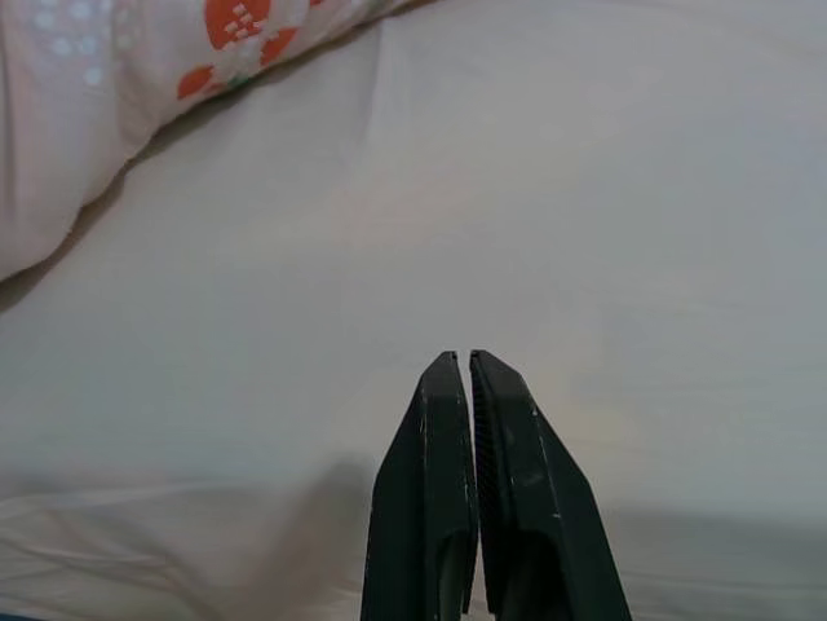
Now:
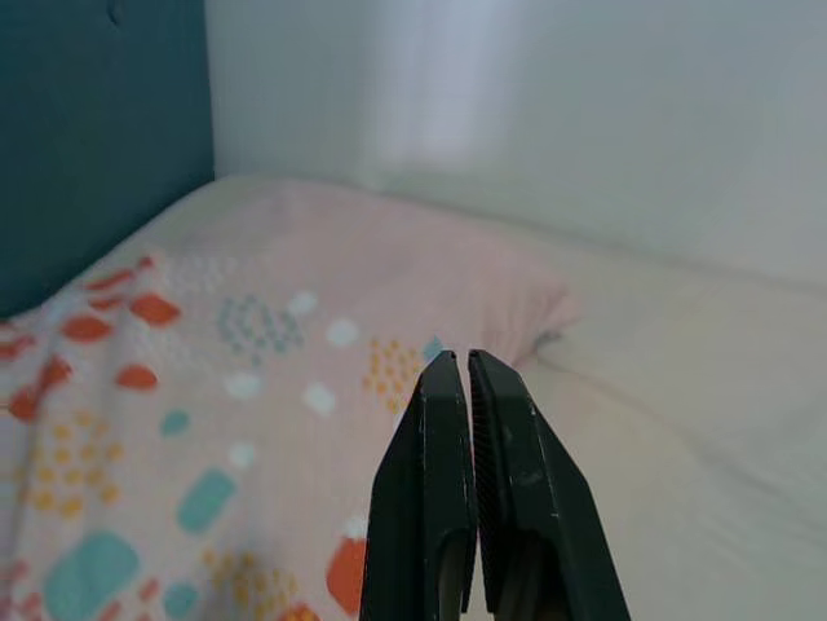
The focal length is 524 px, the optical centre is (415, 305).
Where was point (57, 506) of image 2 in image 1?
out of view
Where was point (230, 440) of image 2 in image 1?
out of view
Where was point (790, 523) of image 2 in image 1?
out of view
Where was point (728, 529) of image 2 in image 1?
out of view
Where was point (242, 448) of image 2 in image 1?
out of view
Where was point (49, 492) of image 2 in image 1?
out of view
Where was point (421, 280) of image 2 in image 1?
out of view
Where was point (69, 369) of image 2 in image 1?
out of view
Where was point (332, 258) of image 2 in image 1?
out of view
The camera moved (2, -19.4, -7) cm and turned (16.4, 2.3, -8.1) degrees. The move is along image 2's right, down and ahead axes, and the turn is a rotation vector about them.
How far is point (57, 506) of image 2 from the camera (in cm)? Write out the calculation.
Same point in image 1: out of view, so can't triangulate
Estimated depth ≈ 21.4 cm
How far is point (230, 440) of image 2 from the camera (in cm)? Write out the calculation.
Same point in image 1: out of view, so can't triangulate
Estimated depth ≈ 26.5 cm
